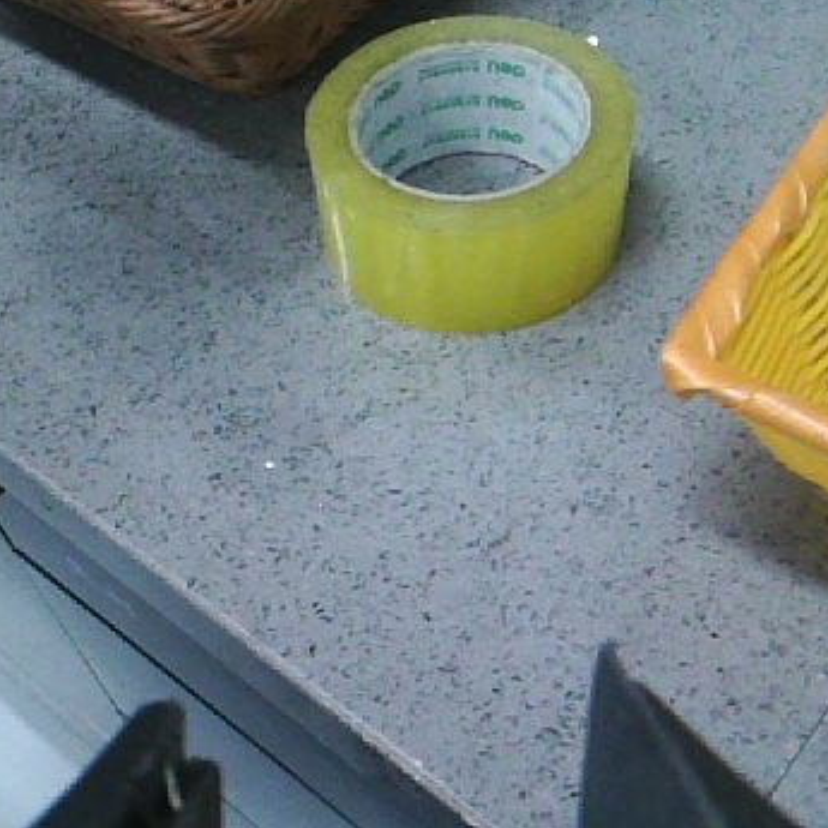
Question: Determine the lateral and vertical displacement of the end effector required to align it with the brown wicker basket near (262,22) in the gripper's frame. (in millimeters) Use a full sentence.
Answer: To center the brown wicker basket near (262,22) on the tool axis, the gripper moves 43 mm left and 67 mm up.

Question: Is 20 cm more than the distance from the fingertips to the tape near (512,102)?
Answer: no

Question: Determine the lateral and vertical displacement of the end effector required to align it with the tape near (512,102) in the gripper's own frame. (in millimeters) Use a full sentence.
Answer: To center the tape near (512,102) on the tool axis, the gripper moves 47 mm right and 40 mm up.

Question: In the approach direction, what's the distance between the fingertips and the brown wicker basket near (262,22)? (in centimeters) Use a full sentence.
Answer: In the pointing direction, the distance still to close between the jaws and the brown wicker basket near (262,22) is 34.8 cm.

